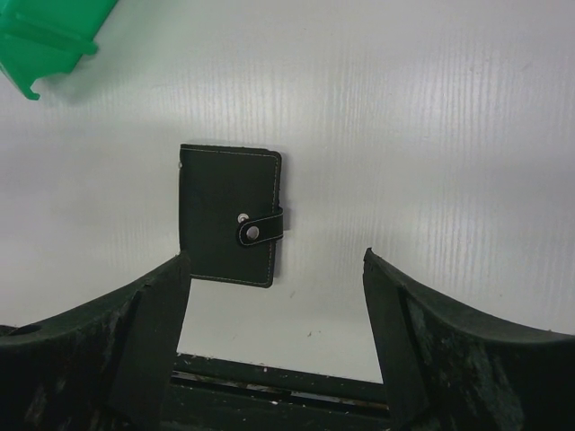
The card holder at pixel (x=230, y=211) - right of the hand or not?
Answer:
no
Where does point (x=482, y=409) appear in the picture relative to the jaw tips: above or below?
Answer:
below
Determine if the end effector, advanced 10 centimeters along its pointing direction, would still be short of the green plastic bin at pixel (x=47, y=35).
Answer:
yes
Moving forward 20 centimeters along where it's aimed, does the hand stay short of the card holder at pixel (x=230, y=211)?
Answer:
no
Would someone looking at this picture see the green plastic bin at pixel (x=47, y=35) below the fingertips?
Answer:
no
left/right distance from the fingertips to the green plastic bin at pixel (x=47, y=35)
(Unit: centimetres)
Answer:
15.5 centimeters left
